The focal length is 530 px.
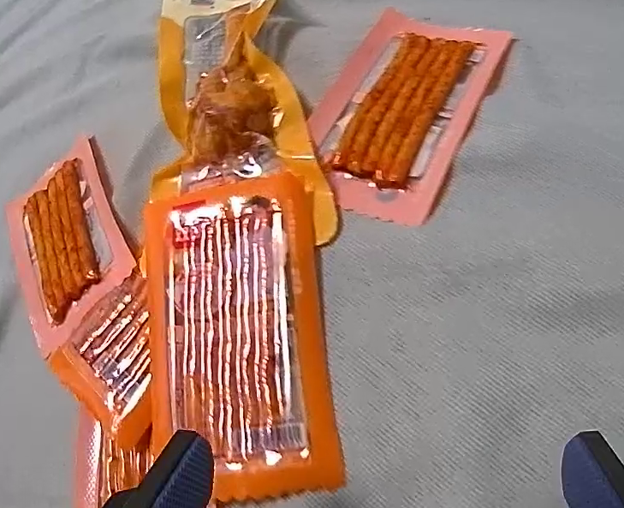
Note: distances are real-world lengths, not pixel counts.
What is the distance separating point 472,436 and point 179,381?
97 millimetres

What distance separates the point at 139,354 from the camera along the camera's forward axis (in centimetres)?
18.8

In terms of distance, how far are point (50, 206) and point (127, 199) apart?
5.2cm

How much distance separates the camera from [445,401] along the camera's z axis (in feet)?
0.503

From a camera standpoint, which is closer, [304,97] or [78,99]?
[304,97]

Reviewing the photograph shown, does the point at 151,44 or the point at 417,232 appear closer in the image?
the point at 417,232

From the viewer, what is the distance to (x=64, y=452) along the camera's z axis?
0.607 ft

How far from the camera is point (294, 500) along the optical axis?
0.152 meters

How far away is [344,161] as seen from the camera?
0.203 meters

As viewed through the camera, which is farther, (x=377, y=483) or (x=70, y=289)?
(x=70, y=289)

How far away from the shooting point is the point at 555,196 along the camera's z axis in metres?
0.174

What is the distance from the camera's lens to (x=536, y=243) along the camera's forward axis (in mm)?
167

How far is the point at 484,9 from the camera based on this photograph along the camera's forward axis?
22.9 cm

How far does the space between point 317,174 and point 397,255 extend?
1.78 inches

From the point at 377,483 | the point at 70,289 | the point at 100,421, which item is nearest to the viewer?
the point at 377,483

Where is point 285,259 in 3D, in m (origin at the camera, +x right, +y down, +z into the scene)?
(-0.009, 0.002, 0.181)

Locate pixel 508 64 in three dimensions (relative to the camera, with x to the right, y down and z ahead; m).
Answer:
(0.082, -0.083, 0.208)

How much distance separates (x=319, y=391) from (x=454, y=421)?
43 millimetres

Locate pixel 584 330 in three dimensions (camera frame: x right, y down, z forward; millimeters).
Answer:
(85, 23, 150)

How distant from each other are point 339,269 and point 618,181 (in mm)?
107

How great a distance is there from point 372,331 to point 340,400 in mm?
25

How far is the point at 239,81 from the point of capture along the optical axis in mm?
219

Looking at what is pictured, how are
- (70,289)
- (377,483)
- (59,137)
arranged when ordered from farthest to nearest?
(59,137) > (70,289) > (377,483)
